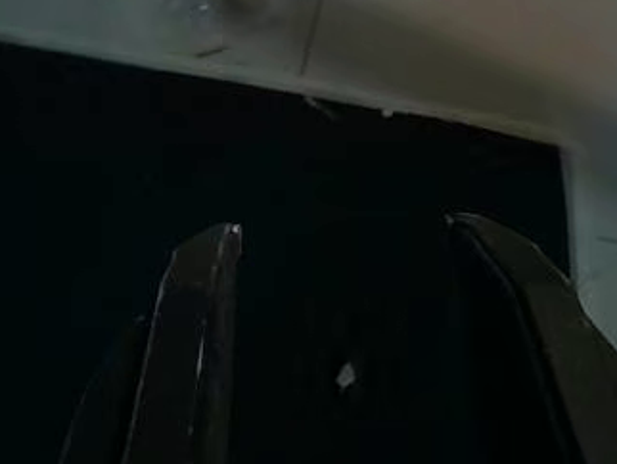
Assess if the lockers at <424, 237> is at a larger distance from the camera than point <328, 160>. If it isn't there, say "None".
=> None
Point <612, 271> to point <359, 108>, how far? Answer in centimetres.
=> 35.9
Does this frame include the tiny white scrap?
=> yes
